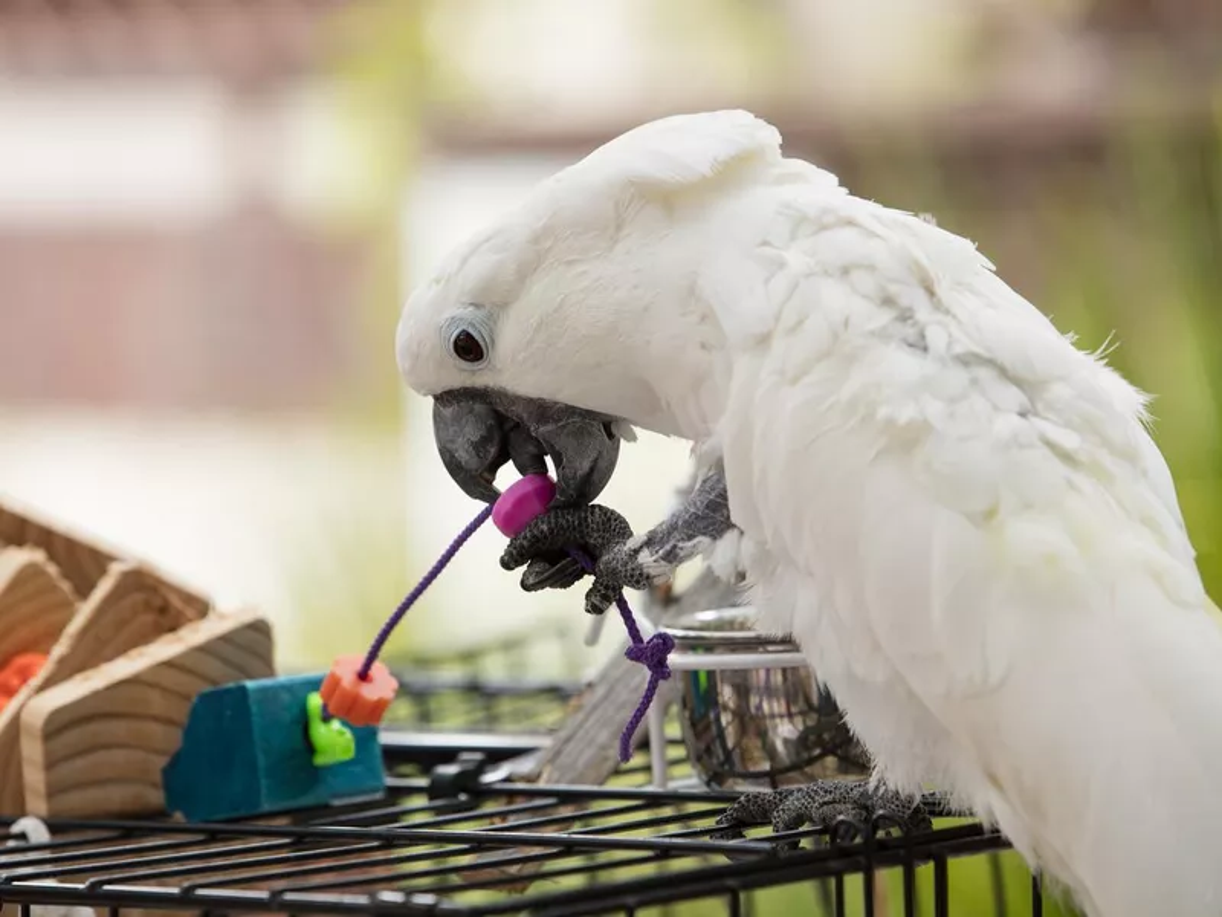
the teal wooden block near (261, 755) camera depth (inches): 29.8
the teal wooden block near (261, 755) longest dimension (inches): 2.8
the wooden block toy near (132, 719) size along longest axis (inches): 3.9
